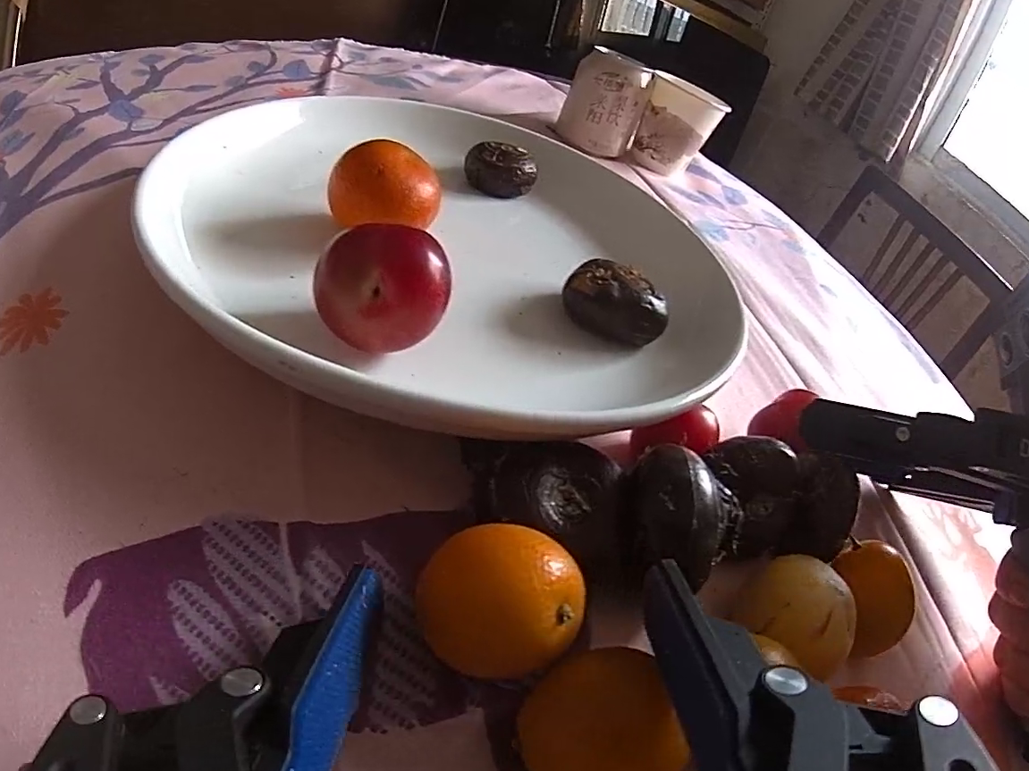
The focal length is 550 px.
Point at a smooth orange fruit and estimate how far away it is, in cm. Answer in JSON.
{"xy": [501, 595], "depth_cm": 10.7}
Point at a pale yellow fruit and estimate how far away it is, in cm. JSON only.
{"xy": [798, 599], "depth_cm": 13.1}
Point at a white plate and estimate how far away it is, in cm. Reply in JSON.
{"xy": [232, 221], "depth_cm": 18.9}
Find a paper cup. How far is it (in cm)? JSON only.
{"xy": [679, 120], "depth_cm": 38.8}
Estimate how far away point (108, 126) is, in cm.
23.2
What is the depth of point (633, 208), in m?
0.28
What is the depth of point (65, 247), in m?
0.16
